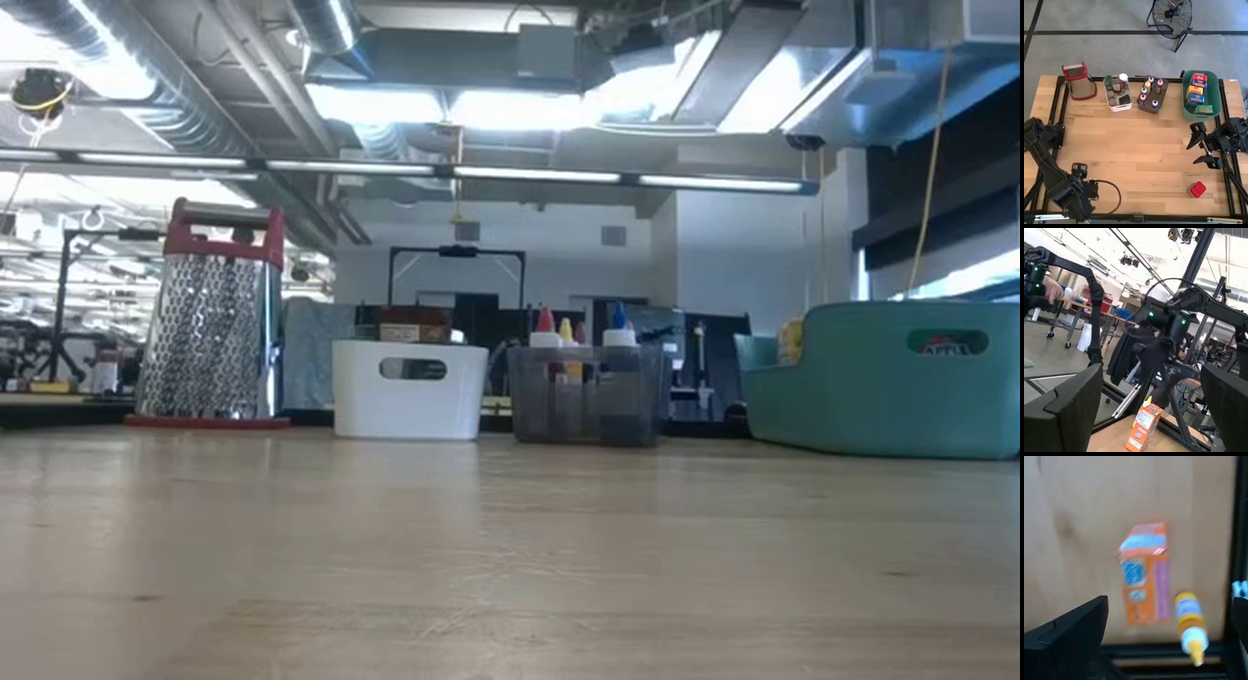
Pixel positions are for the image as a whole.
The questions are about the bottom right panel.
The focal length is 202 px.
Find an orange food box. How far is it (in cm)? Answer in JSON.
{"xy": [1146, 573], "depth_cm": 15.7}
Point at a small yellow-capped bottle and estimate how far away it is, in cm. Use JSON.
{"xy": [1189, 625], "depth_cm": 23.4}
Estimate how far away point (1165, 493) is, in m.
0.253
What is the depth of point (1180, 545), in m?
0.278
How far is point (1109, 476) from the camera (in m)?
0.247
